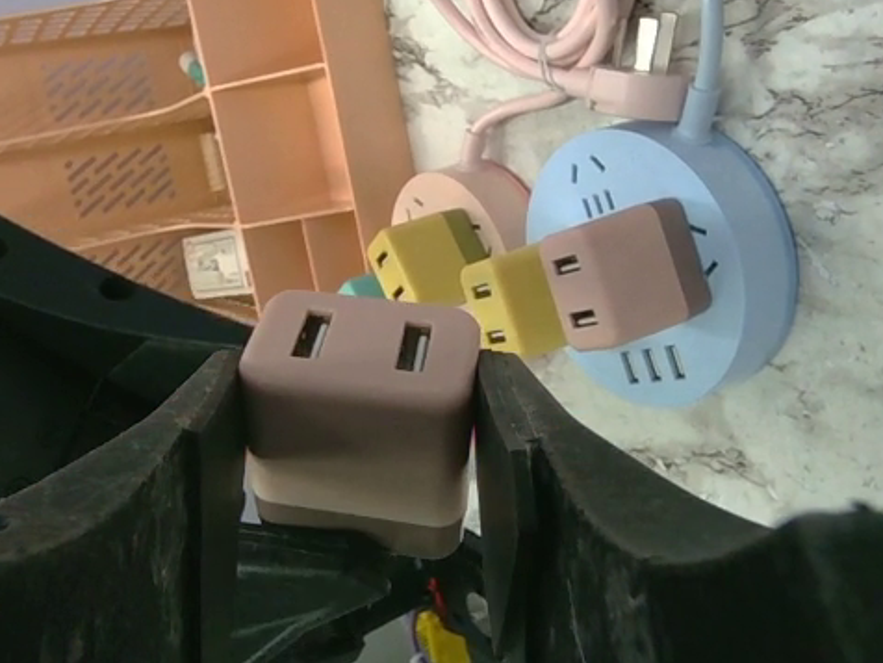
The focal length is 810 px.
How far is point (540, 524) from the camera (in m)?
0.09
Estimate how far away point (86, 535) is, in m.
0.07
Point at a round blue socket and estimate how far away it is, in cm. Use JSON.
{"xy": [626, 168], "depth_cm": 28.7}
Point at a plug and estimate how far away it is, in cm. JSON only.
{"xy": [357, 364], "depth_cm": 13.5}
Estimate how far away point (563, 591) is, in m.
0.08
